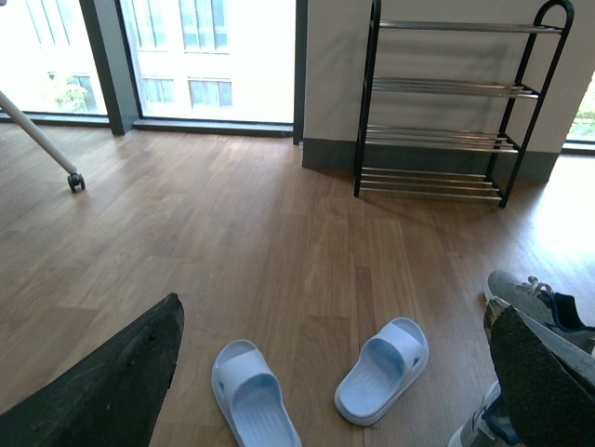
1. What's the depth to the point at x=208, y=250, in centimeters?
94.4 cm
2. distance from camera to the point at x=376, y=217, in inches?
42.6 in
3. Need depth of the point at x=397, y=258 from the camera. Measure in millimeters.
914 mm
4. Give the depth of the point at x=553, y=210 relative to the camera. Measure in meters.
1.109 m
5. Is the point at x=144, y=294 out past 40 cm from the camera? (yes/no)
yes
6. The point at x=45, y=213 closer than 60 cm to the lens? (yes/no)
no
